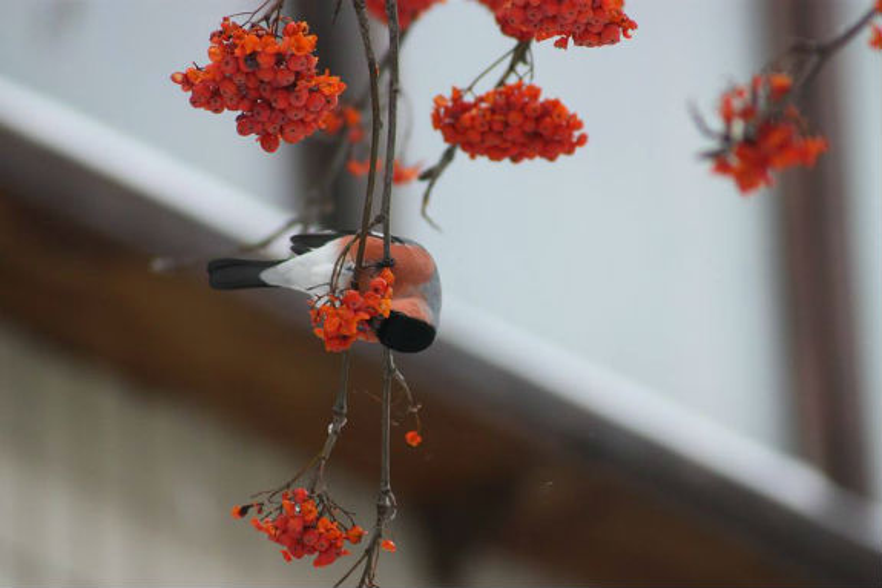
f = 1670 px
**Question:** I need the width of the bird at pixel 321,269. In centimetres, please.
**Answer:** 6.5

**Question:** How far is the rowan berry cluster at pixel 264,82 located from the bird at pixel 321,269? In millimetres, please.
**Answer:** 170

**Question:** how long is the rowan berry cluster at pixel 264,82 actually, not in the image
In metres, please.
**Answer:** 0.089

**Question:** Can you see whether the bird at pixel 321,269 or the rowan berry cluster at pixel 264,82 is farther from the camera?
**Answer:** bird

